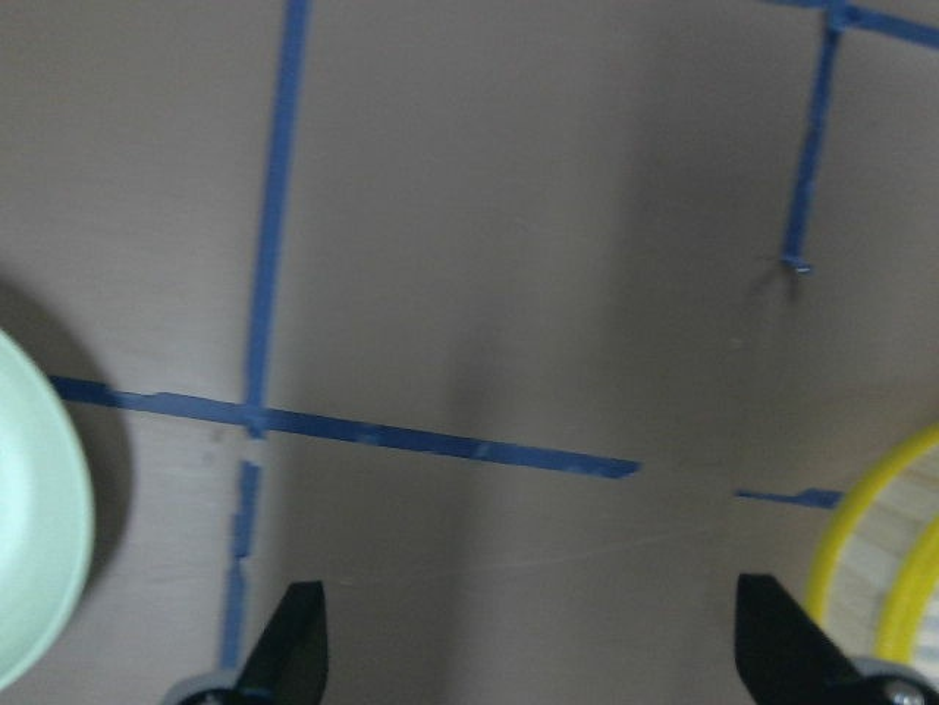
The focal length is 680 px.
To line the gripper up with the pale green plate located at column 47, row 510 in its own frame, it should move 19.9 cm to the left and 2.6 cm down.
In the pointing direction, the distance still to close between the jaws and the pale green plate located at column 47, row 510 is 13.3 cm.
